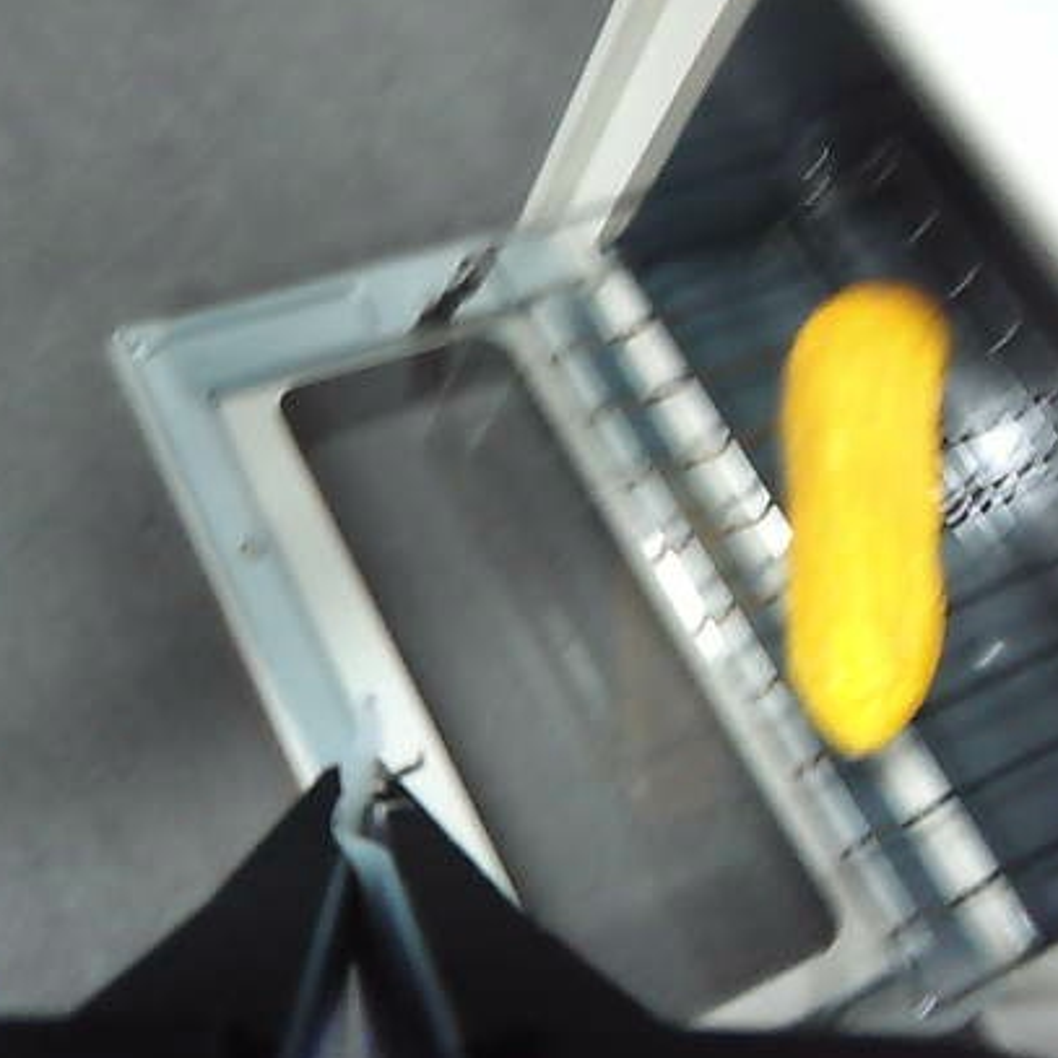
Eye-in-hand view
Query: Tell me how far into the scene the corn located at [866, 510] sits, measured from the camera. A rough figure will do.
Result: Approximately 30 cm.
